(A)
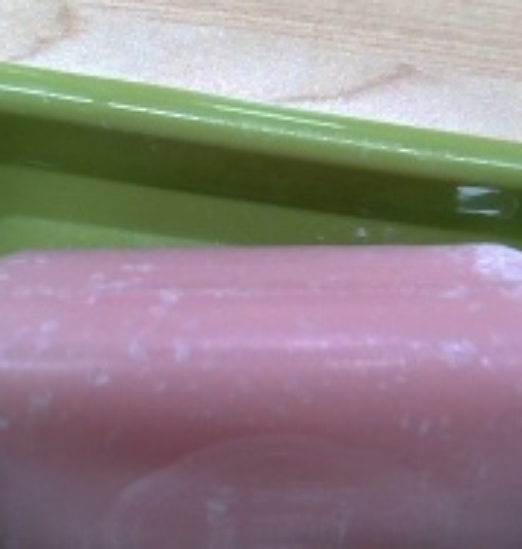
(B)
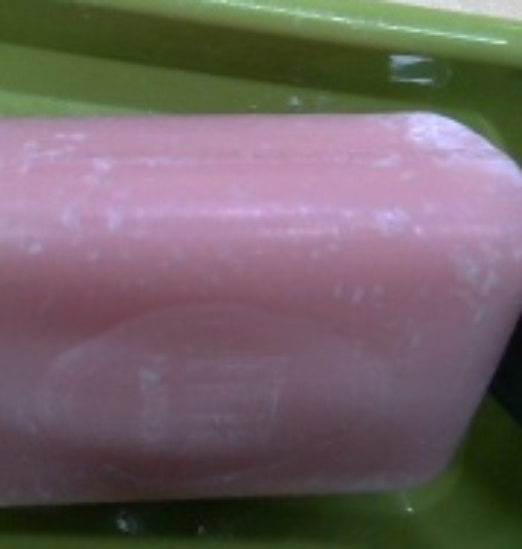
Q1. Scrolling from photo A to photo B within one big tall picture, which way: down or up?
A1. down

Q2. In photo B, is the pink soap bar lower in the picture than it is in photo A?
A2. no

